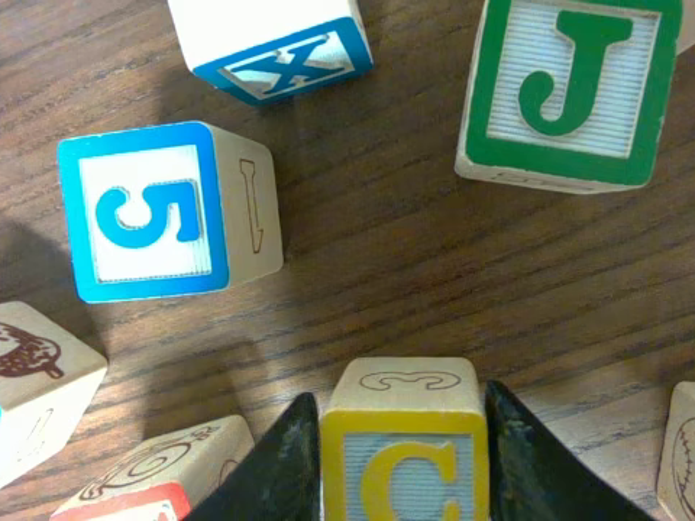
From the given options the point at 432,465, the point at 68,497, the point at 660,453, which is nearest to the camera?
the point at 432,465

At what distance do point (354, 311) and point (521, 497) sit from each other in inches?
2.19

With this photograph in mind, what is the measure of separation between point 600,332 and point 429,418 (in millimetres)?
51

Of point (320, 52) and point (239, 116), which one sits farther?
point (239, 116)

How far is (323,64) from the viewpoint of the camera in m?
0.095

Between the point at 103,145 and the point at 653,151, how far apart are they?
0.093 metres

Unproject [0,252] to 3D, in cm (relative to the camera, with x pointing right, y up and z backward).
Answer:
(-8.9, 0.2, -12.8)

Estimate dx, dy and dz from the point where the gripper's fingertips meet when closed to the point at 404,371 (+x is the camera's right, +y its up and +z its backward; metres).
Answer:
(0.004, 0.011, -0.006)

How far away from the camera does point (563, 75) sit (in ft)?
0.237

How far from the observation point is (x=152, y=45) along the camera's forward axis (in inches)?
4.57

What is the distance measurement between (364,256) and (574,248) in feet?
0.158

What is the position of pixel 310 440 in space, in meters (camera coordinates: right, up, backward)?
(-0.007, -0.034, -0.088)

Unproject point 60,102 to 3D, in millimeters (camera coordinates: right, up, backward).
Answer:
(-71, 39, -122)

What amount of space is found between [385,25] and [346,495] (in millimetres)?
98

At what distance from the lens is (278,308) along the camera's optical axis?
11.6 centimetres

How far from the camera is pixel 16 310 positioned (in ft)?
0.403

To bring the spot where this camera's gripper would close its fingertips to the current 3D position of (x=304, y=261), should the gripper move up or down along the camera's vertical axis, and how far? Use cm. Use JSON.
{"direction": "up", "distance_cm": 3.4}

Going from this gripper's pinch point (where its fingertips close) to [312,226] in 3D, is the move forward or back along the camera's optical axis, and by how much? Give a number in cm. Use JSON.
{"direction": "forward", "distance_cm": 1.8}

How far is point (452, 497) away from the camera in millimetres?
79

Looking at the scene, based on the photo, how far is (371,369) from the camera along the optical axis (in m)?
0.103

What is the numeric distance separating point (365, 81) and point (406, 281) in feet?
0.154

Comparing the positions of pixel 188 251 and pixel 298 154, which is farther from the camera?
pixel 298 154

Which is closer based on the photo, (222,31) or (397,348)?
(222,31)

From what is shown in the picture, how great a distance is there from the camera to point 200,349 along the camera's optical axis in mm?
121

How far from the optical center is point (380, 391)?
0.089 meters

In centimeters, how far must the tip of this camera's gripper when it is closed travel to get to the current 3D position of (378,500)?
1.6

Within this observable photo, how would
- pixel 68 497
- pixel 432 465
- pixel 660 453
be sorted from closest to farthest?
pixel 432 465, pixel 660 453, pixel 68 497
